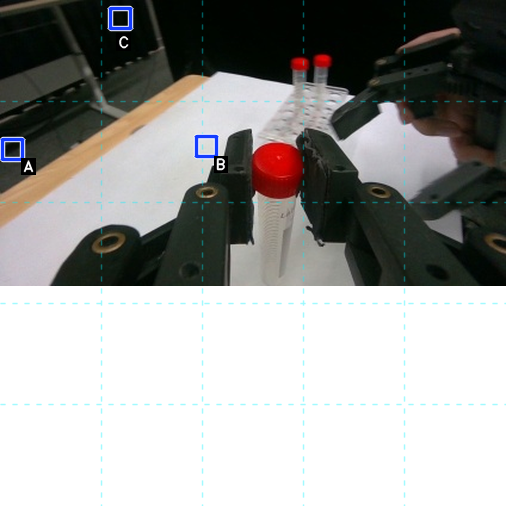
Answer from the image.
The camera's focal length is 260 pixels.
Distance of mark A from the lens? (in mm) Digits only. 1481
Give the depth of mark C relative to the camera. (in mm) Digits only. 2109
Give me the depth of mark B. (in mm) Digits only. 430
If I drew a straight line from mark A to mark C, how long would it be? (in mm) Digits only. 1268
